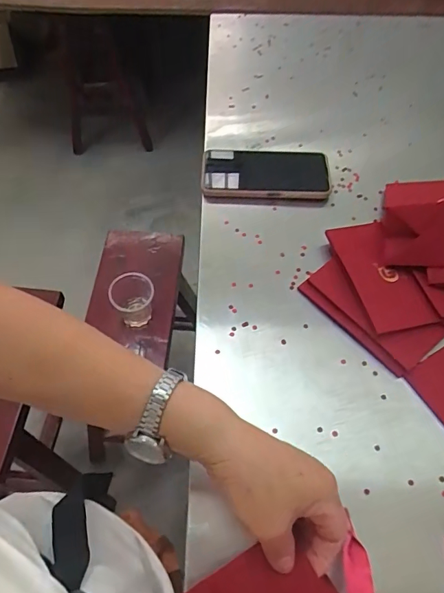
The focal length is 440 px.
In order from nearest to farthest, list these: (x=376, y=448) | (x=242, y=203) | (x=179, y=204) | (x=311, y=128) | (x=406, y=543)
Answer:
(x=406, y=543), (x=376, y=448), (x=242, y=203), (x=311, y=128), (x=179, y=204)

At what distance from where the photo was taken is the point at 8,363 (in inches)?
11.23

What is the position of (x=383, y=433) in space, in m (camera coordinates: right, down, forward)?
(0.152, 0.129, 0.415)

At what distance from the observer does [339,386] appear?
1.441ft

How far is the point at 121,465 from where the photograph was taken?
1.15 metres

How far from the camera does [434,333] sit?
459 millimetres

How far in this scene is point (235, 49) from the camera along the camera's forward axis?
750 millimetres

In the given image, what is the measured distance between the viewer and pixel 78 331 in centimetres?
30.1

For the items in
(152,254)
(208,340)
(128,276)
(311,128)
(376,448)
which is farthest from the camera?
(152,254)

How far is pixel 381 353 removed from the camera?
45.1 cm

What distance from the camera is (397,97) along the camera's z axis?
657 millimetres

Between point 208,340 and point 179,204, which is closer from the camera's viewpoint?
point 208,340

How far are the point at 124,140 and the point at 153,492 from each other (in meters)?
1.33

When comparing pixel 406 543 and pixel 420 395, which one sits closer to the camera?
pixel 406 543

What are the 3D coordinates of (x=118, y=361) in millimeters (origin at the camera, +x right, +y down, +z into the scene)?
(-71, 45, 303)

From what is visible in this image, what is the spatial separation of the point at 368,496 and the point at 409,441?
67 mm

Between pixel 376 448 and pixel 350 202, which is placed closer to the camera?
pixel 376 448

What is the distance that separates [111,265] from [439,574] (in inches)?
26.87

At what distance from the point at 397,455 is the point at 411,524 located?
0.06m

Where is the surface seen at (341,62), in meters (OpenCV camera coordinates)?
(0.192, -0.377, 0.710)

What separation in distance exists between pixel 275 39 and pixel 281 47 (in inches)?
0.97

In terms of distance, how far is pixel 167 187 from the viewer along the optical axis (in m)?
1.58

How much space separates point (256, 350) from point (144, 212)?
124.5cm
